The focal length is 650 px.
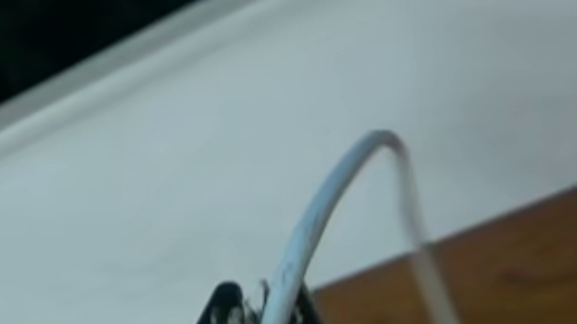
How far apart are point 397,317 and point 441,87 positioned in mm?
262

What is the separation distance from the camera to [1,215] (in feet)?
2.105

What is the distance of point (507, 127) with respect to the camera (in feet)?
2.158

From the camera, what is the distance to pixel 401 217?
2.385 ft

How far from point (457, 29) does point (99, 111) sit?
326mm

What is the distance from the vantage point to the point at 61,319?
763 mm

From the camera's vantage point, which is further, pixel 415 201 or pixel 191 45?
pixel 415 201

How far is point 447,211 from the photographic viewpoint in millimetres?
730

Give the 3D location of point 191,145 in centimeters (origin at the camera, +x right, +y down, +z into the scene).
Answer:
(-9.3, -1.7, 61.9)

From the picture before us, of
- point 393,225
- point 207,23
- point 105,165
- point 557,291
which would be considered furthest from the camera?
point 393,225

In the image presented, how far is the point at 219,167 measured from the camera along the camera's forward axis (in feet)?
2.105

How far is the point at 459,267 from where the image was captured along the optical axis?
2.400 feet

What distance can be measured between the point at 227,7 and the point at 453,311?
1.298 ft

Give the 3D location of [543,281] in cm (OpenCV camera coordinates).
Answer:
(25.5, 11.8, 68.1)

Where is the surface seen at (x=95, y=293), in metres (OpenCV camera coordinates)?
(-0.220, 0.148, 0.740)

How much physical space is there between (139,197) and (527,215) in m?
0.419

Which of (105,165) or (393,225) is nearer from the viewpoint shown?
(105,165)

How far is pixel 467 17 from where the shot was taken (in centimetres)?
56.2

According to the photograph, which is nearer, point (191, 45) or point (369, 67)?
point (191, 45)

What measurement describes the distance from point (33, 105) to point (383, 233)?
1.298 feet

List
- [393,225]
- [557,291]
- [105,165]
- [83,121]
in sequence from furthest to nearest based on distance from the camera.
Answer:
[393,225], [557,291], [105,165], [83,121]

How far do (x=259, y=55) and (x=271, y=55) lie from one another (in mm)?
11

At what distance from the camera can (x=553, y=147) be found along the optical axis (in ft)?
2.252
